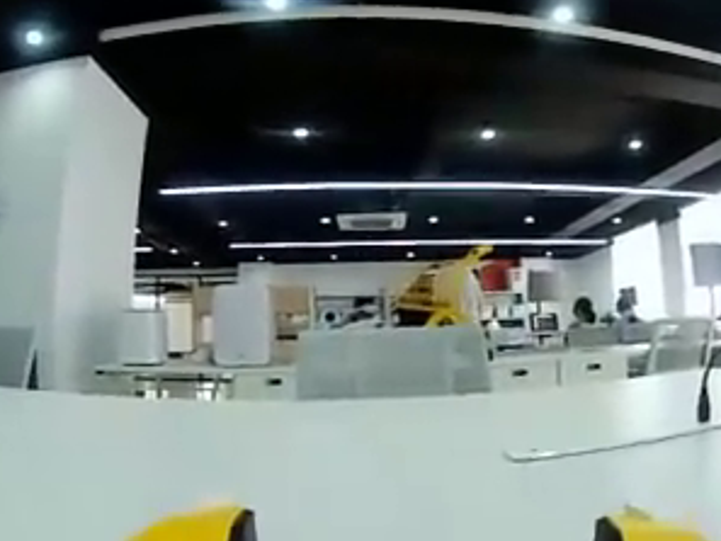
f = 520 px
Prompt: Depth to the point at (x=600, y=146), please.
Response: ~4.65 metres

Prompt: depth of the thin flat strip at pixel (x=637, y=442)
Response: ~0.47 metres

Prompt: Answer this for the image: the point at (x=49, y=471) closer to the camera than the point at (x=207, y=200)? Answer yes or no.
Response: yes

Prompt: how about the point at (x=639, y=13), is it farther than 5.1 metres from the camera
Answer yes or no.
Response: no

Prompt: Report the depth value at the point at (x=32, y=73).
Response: ~2.50 metres

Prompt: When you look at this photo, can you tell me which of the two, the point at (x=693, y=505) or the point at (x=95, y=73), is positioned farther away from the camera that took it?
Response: the point at (x=95, y=73)

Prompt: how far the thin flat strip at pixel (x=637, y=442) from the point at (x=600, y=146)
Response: ~4.89 metres

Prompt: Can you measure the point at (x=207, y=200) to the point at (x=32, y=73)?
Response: ~3.14 metres

